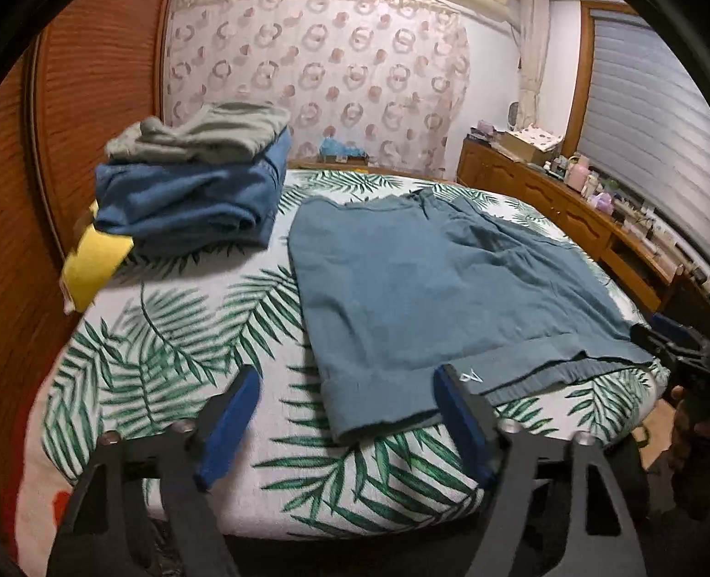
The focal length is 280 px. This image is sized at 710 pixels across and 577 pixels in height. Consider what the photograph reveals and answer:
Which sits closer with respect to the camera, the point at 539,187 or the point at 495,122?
the point at 539,187

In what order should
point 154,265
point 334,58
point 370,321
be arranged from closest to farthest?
point 370,321 < point 154,265 < point 334,58

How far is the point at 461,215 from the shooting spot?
0.34 meters

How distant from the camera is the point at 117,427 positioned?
3.72 inches

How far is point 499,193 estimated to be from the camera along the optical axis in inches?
65.00

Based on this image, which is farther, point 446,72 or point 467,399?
point 446,72

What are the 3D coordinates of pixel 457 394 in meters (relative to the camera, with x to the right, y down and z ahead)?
(0.035, 0.036, 0.087)

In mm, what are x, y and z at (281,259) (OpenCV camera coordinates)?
(-60, -24, 226)

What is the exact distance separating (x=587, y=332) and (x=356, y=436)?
23.7 centimetres

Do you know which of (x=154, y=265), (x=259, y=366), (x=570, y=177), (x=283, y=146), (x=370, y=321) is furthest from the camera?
(x=570, y=177)

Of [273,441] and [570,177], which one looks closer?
[273,441]

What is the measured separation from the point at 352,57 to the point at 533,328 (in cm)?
202.5

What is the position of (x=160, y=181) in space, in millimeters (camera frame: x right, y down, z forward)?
(-149, -84, 170)

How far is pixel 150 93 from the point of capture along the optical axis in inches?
25.24

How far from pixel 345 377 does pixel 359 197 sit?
272 millimetres

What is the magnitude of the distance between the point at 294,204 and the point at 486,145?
79.33 inches

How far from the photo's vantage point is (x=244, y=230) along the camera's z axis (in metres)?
0.21

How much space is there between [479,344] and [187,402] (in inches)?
7.02

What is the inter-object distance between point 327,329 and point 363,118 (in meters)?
1.99

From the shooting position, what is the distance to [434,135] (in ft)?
6.08

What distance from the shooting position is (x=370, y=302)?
187mm

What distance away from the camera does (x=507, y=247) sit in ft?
0.91

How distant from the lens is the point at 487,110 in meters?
1.75
